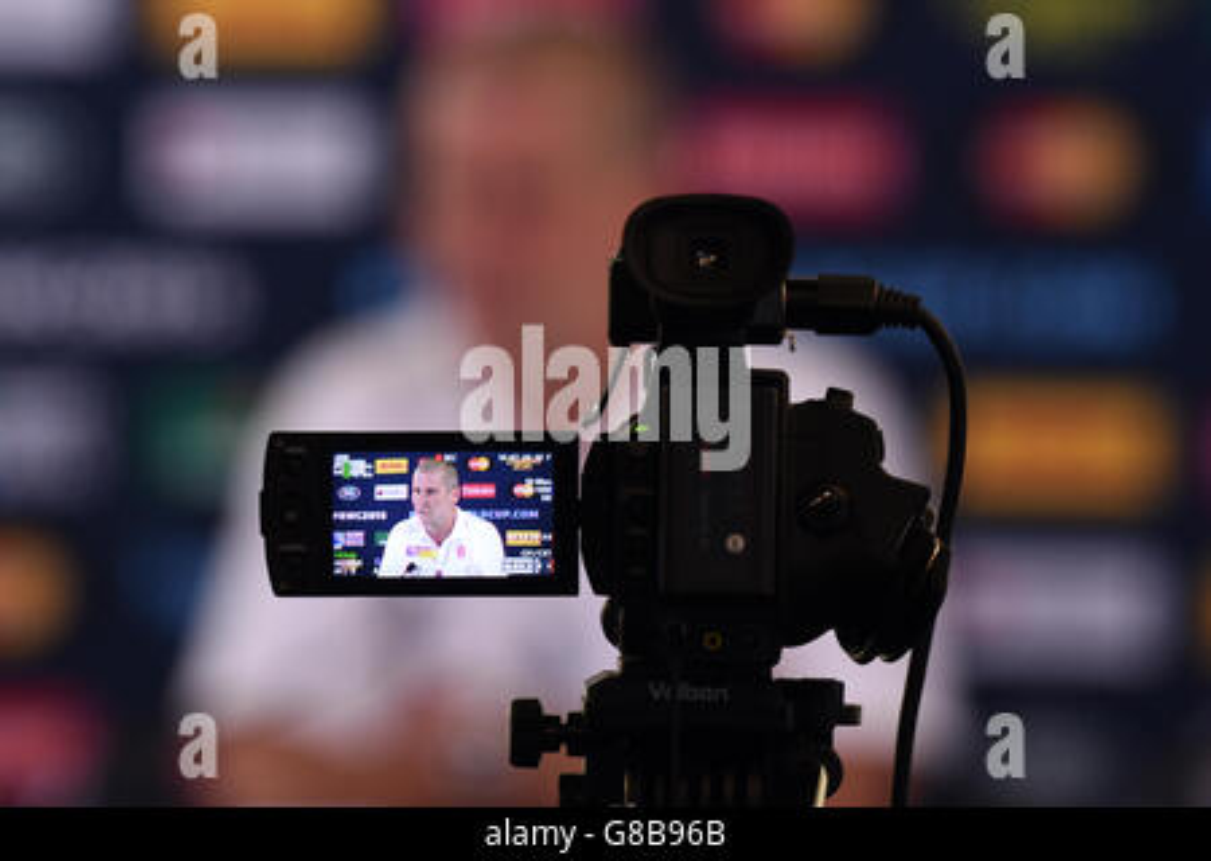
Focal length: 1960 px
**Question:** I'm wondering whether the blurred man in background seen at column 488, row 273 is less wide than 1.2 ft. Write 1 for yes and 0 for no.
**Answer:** 0

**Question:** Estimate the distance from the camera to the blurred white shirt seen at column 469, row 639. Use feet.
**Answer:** approximately 5.3 ft

